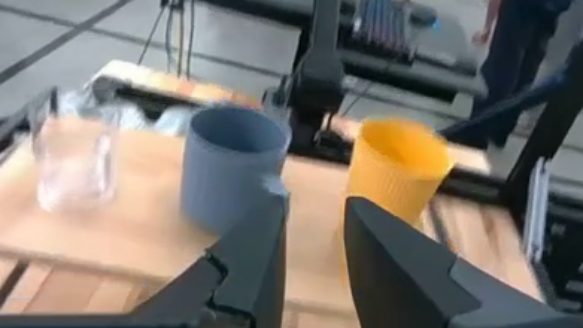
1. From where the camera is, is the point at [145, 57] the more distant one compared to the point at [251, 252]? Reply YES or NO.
YES
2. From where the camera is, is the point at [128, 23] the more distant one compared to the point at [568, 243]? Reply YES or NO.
YES
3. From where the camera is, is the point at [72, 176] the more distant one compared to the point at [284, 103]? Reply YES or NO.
NO
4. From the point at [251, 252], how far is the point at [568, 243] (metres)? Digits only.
0.880
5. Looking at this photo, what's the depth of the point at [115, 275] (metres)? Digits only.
0.365
